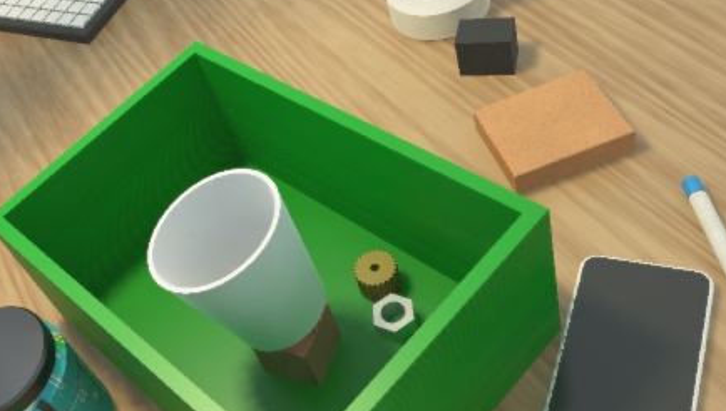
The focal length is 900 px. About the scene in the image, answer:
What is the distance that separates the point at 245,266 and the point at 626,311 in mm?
240

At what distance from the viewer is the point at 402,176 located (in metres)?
0.559

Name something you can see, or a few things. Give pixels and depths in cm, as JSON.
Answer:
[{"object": "box", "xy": [554, 131], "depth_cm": 65.8}, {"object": "jar", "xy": [22, 398], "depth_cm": 50.9}, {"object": "phone", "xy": [626, 388], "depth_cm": 54.1}]

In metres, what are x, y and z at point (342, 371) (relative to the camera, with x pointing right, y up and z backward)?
(-0.014, -0.107, -0.589)

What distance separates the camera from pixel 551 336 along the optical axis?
0.574 metres

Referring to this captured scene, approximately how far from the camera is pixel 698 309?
0.564 m

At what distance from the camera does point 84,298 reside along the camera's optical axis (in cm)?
51.7

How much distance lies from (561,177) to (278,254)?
0.245 m

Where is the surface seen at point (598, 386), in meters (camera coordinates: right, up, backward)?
(0.134, -0.104, -0.545)

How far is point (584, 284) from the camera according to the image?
1.933 feet

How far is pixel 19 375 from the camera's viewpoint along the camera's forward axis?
0.516 m

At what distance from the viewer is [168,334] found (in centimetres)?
63.5

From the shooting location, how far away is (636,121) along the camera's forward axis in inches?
26.64
